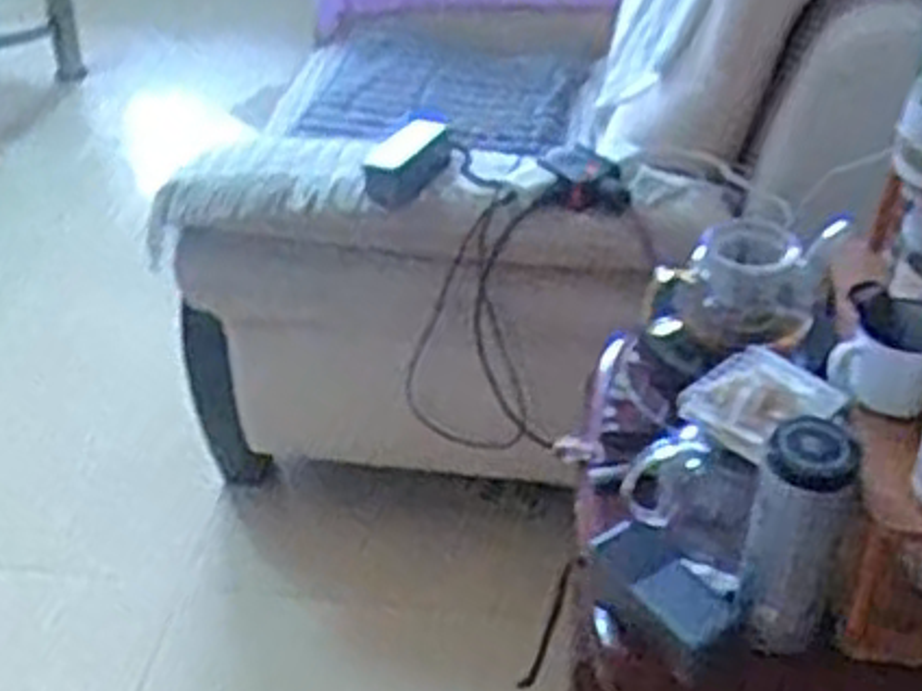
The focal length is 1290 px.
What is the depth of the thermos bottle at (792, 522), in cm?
97.3
